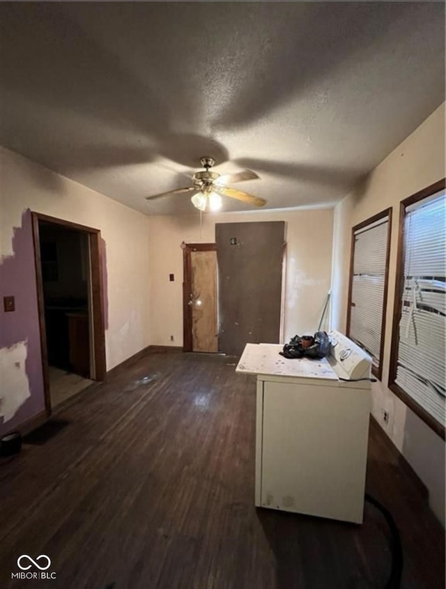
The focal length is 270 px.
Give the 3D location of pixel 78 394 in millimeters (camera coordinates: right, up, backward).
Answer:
(-1691, -1174, -3148)

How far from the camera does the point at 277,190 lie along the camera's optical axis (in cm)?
324

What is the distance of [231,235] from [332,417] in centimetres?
348

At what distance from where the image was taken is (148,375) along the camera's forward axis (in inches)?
149

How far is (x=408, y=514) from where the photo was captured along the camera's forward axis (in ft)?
5.26

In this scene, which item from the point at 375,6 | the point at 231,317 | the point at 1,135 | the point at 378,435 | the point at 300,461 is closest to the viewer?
the point at 375,6

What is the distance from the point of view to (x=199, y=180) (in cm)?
241

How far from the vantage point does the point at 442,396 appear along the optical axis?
1.53 meters

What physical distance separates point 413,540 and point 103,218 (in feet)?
13.0

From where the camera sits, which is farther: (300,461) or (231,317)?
(231,317)

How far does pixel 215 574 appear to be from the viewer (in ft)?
4.20

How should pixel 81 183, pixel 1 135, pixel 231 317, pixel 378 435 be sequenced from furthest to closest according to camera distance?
pixel 231 317, pixel 81 183, pixel 378 435, pixel 1 135

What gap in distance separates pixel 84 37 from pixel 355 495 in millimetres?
2597

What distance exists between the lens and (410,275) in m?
1.91

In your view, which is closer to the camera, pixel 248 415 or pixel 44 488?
pixel 44 488

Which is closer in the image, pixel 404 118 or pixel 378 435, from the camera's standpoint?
pixel 404 118

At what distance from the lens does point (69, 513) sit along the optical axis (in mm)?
1610

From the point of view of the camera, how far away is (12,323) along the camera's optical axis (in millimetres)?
2252

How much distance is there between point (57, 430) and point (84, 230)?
2.10 m

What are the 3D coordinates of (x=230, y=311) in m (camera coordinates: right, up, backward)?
(0.12, -0.30, -4.57)

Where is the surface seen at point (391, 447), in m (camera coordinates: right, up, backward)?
(1.33, -1.20, -2.12)

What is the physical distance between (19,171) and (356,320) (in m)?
3.50

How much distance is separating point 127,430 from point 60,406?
92cm
